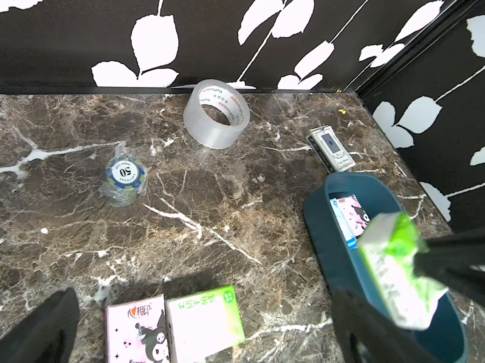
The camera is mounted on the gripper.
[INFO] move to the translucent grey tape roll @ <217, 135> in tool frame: right 1 centimetre, then down 6 centimetres, then forward 29 centimetres
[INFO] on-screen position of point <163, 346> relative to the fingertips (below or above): below
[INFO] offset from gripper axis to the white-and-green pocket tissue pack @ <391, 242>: right 14 centimetres, then down 6 centimetres
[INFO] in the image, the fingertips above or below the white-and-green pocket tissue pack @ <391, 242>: below
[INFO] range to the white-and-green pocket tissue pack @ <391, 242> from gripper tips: 18 centimetres
